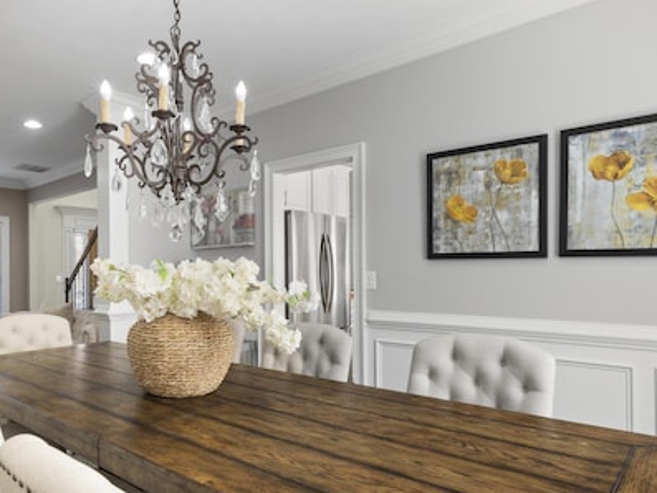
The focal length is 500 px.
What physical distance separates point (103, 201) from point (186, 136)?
207cm

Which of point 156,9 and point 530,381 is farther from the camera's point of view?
point 156,9

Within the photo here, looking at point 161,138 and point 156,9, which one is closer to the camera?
point 161,138

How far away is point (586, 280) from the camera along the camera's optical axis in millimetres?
2666

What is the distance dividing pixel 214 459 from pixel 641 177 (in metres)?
2.35

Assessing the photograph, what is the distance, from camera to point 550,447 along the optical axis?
3.98 ft

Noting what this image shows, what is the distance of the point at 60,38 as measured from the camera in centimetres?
283

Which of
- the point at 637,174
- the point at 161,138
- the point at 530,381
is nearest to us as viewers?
the point at 530,381

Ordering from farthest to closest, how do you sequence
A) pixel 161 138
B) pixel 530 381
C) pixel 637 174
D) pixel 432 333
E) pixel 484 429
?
1. pixel 432 333
2. pixel 637 174
3. pixel 161 138
4. pixel 530 381
5. pixel 484 429

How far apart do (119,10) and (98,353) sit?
1.79 m

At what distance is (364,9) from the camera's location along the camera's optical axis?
2.79 m

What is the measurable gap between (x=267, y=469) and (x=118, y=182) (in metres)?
1.43

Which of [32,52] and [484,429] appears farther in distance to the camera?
[32,52]

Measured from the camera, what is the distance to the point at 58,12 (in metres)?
2.56

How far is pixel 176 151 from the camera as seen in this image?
2.13 meters

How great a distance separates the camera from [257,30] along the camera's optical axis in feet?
9.62

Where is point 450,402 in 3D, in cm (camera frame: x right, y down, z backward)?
(36, 48, -160)

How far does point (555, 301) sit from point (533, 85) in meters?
1.12

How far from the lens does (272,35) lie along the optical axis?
3.00 m

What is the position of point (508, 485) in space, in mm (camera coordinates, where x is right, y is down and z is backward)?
(324, 442, -972)

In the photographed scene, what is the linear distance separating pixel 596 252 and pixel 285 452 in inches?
81.9

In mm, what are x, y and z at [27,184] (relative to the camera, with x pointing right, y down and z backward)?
(-4433, -922, -6888)

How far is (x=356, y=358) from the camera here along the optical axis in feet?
11.2
